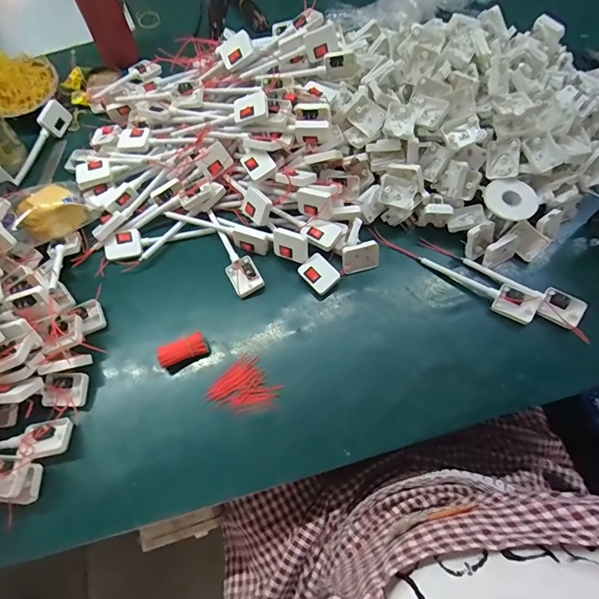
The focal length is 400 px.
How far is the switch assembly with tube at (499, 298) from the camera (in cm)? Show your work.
Opposite edges: (371, 232), (540, 304)
Actual span ≈ 24.0 cm
Span in the image = √((540 - 371)² + (304 - 232)²) = 184 px
Distance = focal length × actual span / span in the image = 400 × 24.0 / 184 = 52.2 cm
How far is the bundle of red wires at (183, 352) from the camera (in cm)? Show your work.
Opposite edges: (157, 360), (206, 341)
Actual span ≈ 6.4 cm
Span in the image = √((206 - 157)² + (360 - 341)²) = 53 px
Distance = focal length × actual span / span in the image = 400 × 6.4 / 53 = 48.3 cm
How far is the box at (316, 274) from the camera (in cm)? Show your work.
Opposite edges: (304, 263), (331, 290)
Actual span ≈ 5.1 cm
Span in the image = √((331 - 304)² + (290 - 263)²) = 38 px
Distance = focal length × actual span / span in the image = 400 × 5.1 / 38 = 53.7 cm
